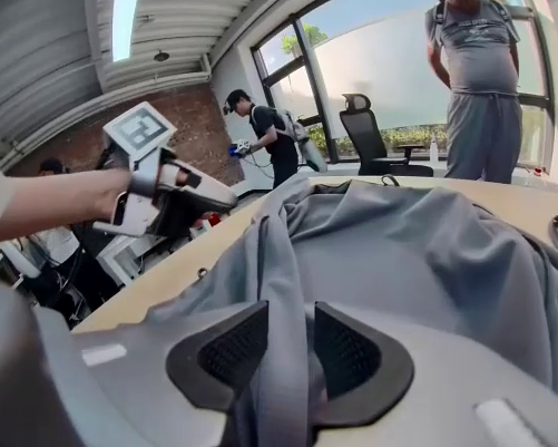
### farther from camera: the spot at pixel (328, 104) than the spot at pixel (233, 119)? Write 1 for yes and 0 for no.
0

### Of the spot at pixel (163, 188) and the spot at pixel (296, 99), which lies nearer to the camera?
The spot at pixel (163, 188).

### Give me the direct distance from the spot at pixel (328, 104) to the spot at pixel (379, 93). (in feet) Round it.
2 feet.

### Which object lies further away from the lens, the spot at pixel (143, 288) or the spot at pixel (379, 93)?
The spot at pixel (379, 93).

